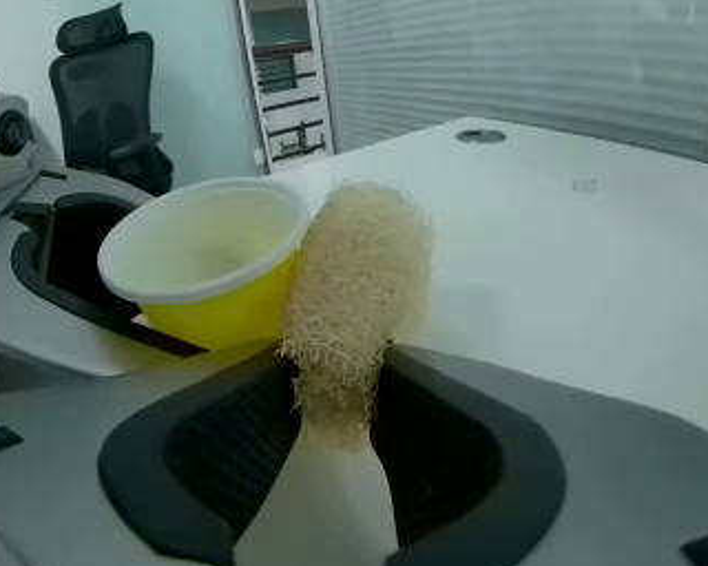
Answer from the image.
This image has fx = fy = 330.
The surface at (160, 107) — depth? 51.5 in
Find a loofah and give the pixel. (352, 268)
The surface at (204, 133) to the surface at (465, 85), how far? 57.6 in
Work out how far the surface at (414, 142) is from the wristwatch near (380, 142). no wristwatch in this image
